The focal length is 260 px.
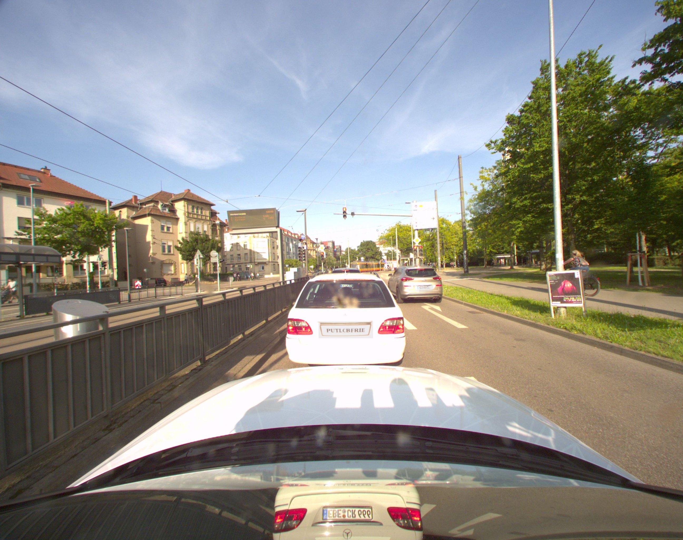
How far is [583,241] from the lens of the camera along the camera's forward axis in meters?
14.9

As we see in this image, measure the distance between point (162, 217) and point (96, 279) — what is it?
14.8 metres

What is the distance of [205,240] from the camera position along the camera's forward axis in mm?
42239

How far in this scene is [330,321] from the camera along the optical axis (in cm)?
341

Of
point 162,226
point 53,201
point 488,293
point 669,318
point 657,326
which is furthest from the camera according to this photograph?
point 162,226

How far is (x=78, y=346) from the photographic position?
616 centimetres

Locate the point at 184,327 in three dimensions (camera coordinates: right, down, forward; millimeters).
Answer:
(-2099, 754, 3307)

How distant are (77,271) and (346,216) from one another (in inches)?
1542

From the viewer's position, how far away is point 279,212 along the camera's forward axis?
29.6 feet

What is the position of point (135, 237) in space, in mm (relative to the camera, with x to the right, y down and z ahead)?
(-37747, -5392, 45735)

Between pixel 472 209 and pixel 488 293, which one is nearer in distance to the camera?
pixel 488 293

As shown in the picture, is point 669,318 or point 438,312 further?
point 438,312

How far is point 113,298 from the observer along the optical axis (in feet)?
49.4

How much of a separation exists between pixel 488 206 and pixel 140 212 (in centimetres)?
5375

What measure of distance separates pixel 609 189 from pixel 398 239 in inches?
2208

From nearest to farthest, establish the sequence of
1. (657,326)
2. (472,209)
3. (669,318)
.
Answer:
(657,326)
(669,318)
(472,209)

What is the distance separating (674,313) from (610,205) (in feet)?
32.5

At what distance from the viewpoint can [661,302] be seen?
23.3 ft

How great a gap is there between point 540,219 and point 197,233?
146 feet

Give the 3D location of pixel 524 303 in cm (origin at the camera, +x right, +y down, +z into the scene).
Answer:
(585, 115, 839)

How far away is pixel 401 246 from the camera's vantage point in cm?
6775

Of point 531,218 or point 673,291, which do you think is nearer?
point 673,291

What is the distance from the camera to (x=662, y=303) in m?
6.96
